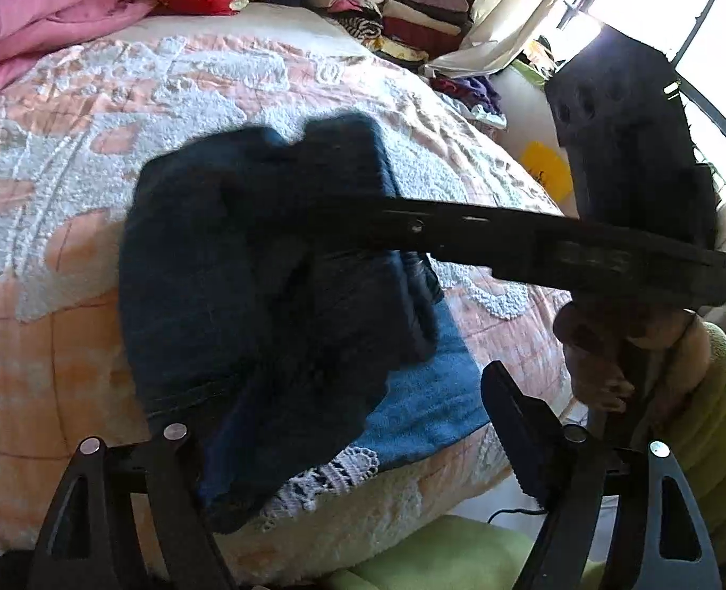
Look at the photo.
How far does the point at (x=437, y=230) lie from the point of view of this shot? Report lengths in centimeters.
That's 8.8 cm.
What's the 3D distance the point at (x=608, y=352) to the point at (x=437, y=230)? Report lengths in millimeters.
They're about 90 mm apart.
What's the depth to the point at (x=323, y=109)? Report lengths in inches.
Roughly 14.6 in from the viewpoint.
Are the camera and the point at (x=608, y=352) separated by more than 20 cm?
no
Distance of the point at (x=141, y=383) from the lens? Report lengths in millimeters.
The camera is 108 mm from the point at (x=141, y=383).
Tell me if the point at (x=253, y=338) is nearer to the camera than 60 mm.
no
